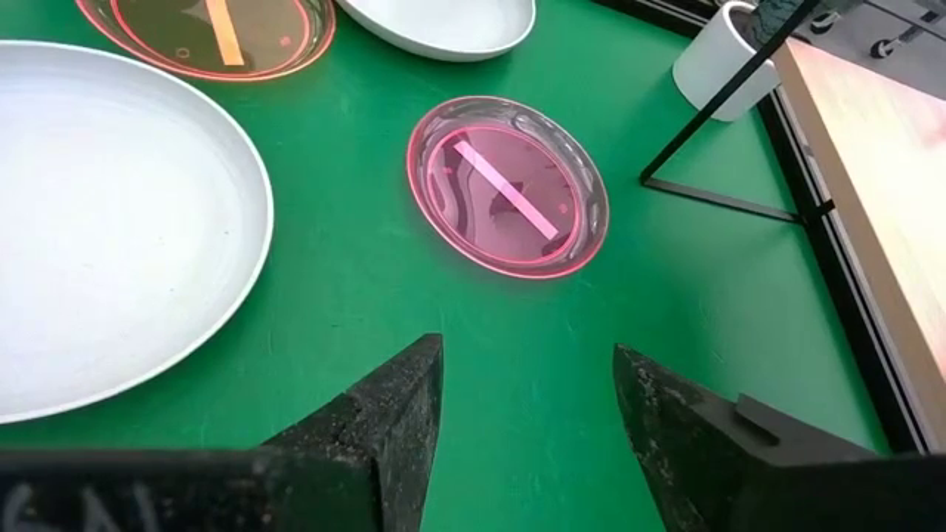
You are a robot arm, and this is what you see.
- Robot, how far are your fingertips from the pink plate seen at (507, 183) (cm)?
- approx. 25.5 cm
